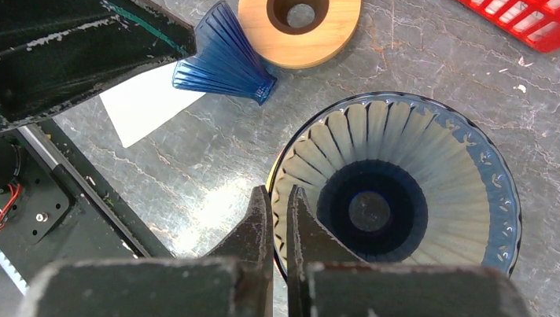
The surface at (433, 195) appears at a camera distance of 0.17 m.
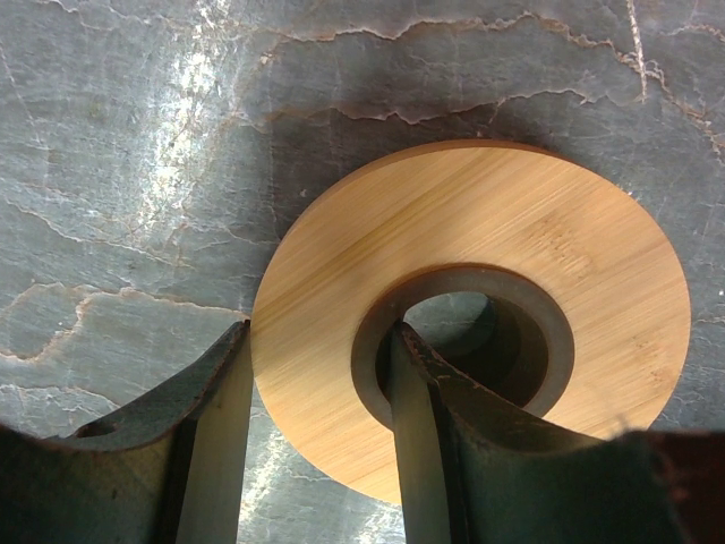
The surface at (230, 153) appears at a camera distance of 0.13 m.
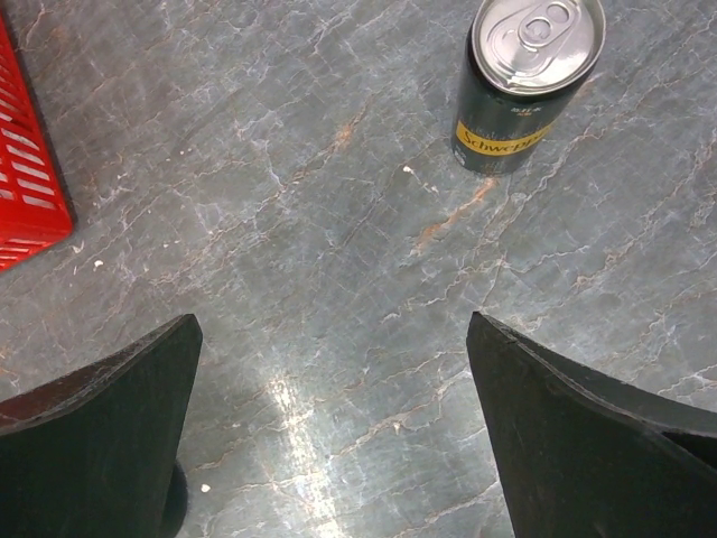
The surface at (318, 434) appears at a camera distance of 0.36 m.
